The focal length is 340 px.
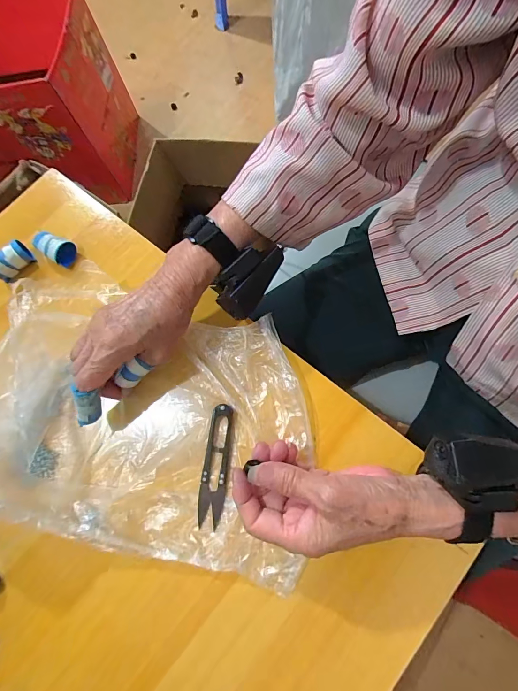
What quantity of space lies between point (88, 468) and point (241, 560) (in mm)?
159

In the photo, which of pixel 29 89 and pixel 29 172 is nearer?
pixel 29 89

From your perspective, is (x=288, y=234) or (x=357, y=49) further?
(x=288, y=234)

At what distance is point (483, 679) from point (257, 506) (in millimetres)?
759

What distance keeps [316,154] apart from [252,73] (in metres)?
1.151

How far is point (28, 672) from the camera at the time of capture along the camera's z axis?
0.268 meters

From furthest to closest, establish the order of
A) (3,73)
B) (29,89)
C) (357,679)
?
(3,73), (29,89), (357,679)

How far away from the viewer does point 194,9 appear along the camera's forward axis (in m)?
1.209

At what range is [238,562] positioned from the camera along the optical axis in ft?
0.899

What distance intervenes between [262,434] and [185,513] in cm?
9.4

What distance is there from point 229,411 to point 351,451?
0.376ft

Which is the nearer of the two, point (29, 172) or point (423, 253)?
point (423, 253)

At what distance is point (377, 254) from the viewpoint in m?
0.368

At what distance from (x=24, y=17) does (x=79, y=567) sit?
114.2cm

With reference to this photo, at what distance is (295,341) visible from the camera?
1.311 feet

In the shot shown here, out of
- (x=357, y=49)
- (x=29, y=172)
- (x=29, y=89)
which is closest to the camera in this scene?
(x=357, y=49)

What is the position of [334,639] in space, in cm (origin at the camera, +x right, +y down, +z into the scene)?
(5.8, 22.4, 25.7)

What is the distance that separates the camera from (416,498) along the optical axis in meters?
0.230

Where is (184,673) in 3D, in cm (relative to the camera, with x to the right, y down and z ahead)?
(-5.8, 25.3, 26.1)

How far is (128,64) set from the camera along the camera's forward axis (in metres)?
1.156

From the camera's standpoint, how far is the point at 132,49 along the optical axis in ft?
3.861

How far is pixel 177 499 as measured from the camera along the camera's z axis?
0.963ft

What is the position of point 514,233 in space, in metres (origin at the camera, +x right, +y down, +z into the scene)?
(0.187, -0.082, 0.248)
